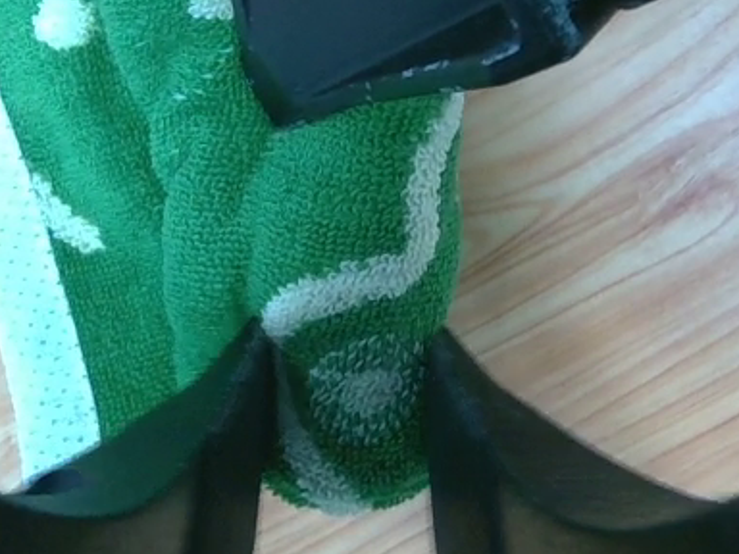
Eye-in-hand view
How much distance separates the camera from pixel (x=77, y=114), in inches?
5.8
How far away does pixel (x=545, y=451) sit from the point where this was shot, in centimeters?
9.0
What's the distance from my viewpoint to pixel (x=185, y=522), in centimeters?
7.3
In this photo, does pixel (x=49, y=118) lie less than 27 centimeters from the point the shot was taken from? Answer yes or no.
Yes.
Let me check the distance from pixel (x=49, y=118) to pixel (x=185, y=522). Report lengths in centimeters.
10.5
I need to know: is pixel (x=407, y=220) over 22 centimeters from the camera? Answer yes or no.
No.
